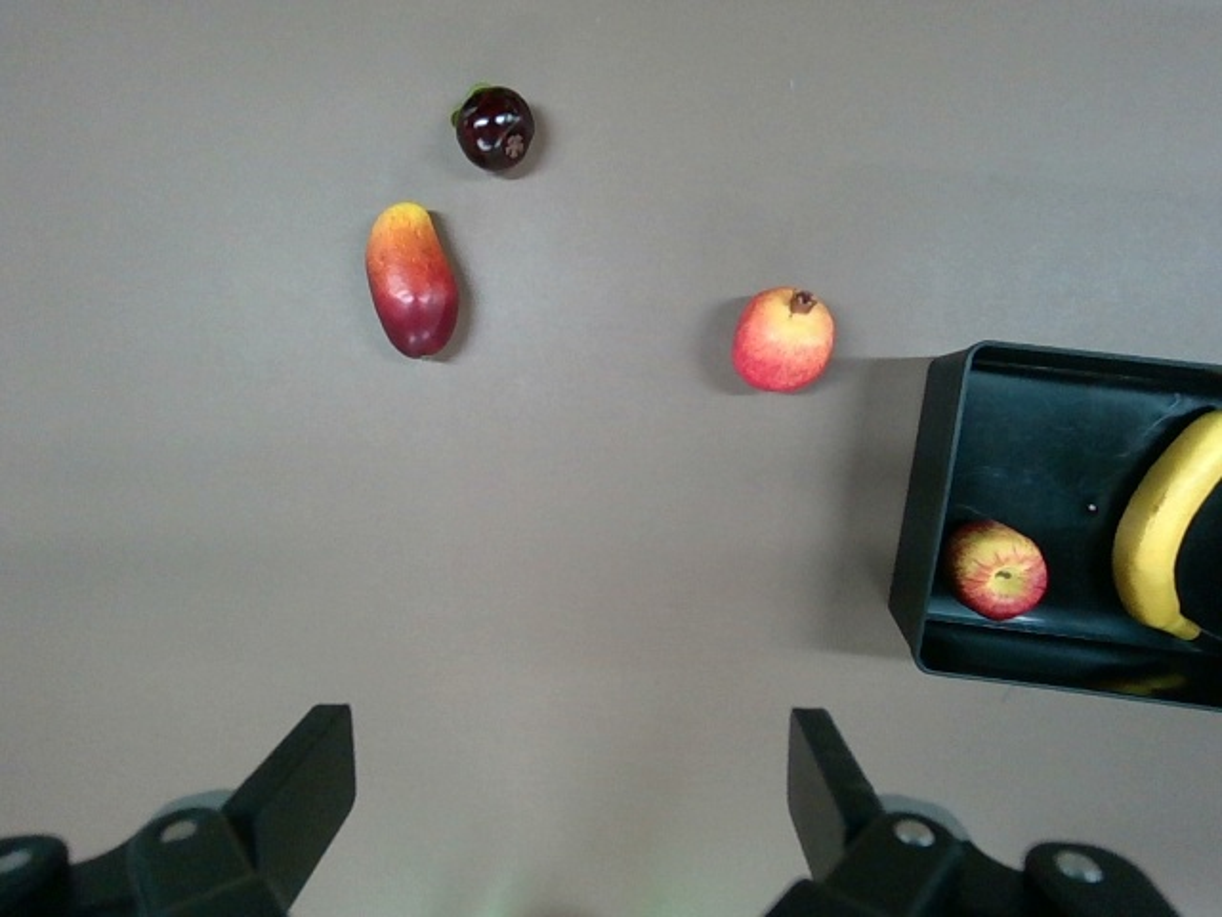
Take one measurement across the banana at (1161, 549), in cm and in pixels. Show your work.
Physical size ≈ 15.3 cm
Edge pixels: (1151, 624), (1178, 433)
Size in the image = √((1178 - 1151)² + (624 - 433)²) = 193 px
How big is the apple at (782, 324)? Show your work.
Physical size ≈ 7.6 cm
Edge pixels: (782, 287), (782, 390)
Size in the image = 390 - 287 = 103 px
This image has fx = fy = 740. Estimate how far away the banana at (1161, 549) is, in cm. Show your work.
Depth = focal length · physical size / size in the image = 740 · 15.3 / 193 = 58.7 cm
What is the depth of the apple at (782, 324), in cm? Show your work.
Depth = focal length · physical size / size in the image = 740 · 7.6 / 103 = 54.6 cm
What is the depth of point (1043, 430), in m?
0.603
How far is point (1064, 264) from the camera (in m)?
0.585
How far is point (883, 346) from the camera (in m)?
0.604
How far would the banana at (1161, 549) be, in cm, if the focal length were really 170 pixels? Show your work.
Depth = focal length · physical size / size in the image = 170 · 15.3 / 193 = 13.5 cm
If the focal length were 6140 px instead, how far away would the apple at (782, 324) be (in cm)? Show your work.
Depth = focal length · physical size / size in the image = 6140 · 7.6 / 103 = 453.0 cm
